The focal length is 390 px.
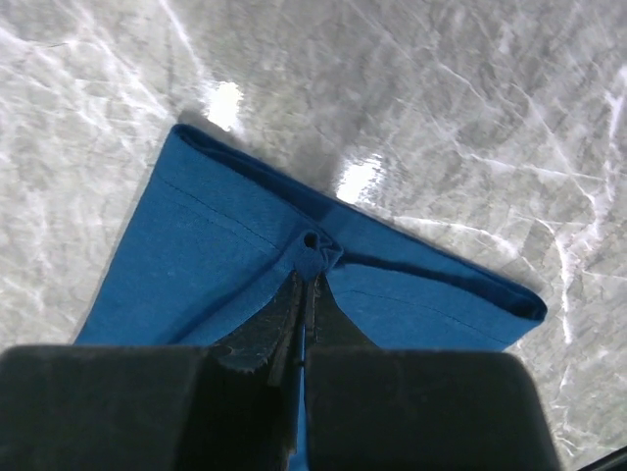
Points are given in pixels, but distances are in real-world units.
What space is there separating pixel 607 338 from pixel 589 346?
0.036 ft

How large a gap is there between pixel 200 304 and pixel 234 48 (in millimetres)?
120

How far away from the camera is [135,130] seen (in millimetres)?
146

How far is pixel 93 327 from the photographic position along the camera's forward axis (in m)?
0.207

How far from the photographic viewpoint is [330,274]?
179mm

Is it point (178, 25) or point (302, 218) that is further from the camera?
point (302, 218)

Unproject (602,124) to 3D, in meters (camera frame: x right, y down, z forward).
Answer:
(0.108, -0.042, 0.147)

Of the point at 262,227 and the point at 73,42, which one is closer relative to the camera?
the point at 73,42

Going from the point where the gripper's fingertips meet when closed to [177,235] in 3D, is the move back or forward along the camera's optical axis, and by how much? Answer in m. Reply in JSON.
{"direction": "forward", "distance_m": 0.023}

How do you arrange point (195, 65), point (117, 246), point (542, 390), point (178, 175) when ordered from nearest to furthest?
point (195, 65) < point (178, 175) < point (117, 246) < point (542, 390)

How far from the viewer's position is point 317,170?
157mm

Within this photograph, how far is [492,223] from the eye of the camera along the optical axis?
0.173 metres

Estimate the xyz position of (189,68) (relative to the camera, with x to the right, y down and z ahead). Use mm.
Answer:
(-46, -58, 133)

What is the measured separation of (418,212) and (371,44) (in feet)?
0.235

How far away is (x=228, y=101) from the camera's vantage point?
0.461 feet

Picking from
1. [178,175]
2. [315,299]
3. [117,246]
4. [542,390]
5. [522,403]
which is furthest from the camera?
[542,390]

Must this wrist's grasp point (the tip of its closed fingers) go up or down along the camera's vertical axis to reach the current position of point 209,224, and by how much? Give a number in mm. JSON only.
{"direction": "up", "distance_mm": 22}

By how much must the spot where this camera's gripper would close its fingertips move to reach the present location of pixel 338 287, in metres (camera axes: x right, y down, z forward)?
(0.014, 0.007, 0.037)

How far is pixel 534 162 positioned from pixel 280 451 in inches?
5.65

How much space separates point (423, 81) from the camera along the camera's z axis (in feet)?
0.450

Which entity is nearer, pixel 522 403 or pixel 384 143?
pixel 522 403

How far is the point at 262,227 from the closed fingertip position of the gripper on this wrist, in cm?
3.4

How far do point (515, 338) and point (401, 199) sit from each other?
0.334 feet

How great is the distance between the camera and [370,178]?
0.522 feet

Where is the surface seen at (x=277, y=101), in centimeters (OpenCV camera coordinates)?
(-1.6, -4.8, 14.1)

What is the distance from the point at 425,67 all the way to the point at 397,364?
0.415ft

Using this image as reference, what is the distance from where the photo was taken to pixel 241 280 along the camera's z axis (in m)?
0.181
